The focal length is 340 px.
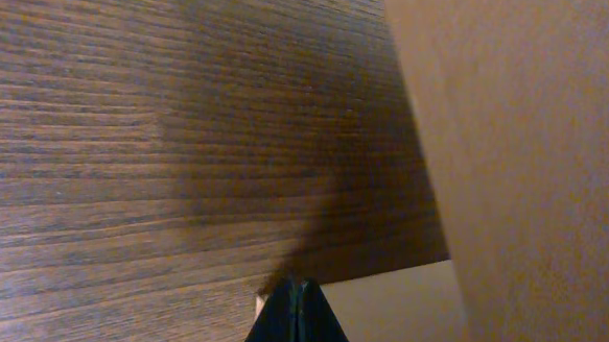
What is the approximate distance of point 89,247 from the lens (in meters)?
0.101

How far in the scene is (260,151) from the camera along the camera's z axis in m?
0.127

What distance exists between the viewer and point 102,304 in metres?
0.105

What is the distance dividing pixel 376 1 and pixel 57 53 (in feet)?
0.399

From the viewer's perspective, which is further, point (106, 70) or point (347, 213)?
point (347, 213)

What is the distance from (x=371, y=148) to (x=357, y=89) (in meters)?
0.028

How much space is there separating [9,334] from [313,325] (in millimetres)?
90

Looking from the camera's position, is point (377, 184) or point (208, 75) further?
point (377, 184)

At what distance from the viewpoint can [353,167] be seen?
15.3 cm

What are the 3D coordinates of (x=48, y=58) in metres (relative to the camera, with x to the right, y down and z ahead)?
(-0.069, -0.030, 0.090)

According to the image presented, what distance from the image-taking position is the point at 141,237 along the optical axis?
0.108 metres

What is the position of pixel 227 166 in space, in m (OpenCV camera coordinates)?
(-0.027, -0.002, 0.121)

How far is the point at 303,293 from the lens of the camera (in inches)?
3.15

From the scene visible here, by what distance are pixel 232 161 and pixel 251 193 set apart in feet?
0.047

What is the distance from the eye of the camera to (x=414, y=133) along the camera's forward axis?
0.172 metres

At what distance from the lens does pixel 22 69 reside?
88 mm

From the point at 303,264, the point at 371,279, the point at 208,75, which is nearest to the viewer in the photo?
the point at 208,75

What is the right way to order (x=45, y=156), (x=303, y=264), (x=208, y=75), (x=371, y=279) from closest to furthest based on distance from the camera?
(x=45, y=156)
(x=208, y=75)
(x=303, y=264)
(x=371, y=279)

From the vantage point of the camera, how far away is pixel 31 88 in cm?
8.9

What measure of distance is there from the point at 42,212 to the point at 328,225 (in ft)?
0.333

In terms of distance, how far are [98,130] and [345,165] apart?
0.094 m

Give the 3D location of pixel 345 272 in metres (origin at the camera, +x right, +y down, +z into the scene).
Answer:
(0.019, 0.048, 0.158)

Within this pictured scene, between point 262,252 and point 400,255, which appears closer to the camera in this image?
point 262,252
